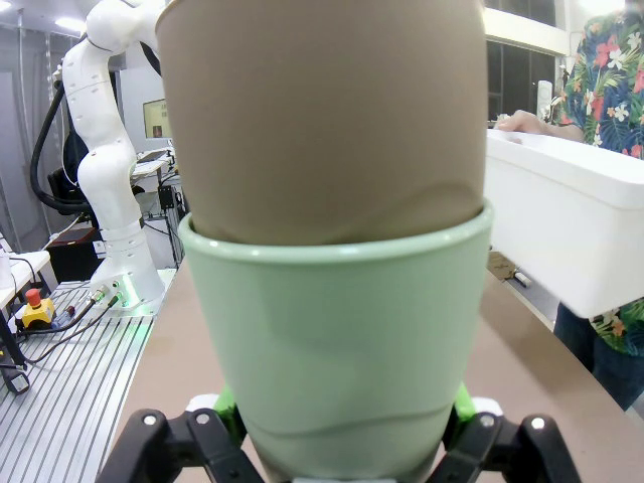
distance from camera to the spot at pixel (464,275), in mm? 71 mm.
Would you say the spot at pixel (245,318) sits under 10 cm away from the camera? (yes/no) Yes.
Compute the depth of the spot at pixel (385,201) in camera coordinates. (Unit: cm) 6.3 cm.
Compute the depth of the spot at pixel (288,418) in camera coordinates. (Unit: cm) 8.2 cm.
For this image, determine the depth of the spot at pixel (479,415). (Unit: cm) 9.4 cm.
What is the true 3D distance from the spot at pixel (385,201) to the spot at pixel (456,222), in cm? 1.7 cm.
